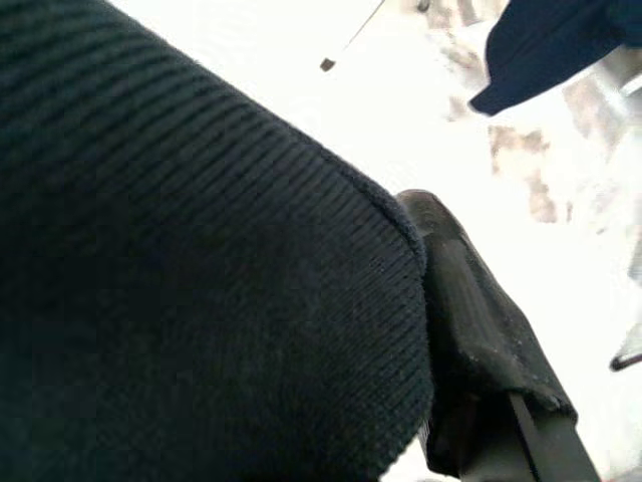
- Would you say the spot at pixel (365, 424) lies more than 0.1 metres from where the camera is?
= Nope
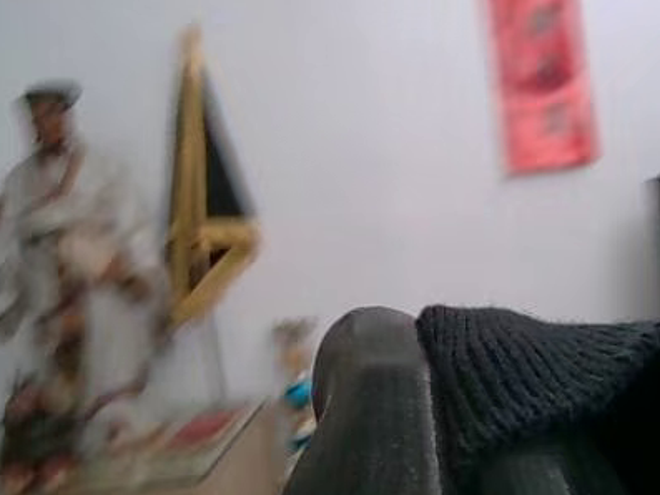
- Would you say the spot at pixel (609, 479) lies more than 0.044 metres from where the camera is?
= Yep
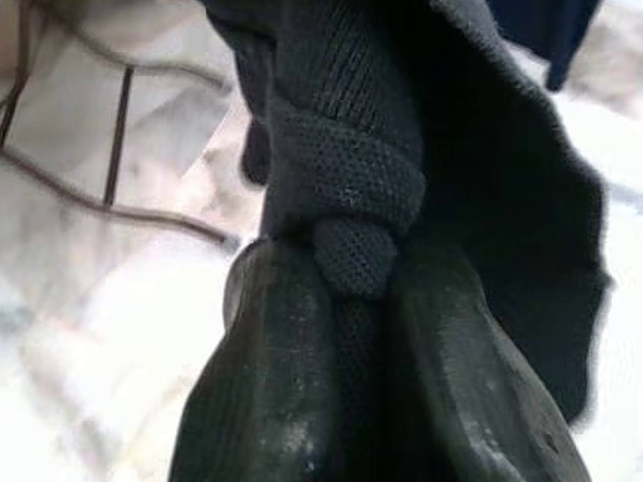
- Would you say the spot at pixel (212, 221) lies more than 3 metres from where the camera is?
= Nope
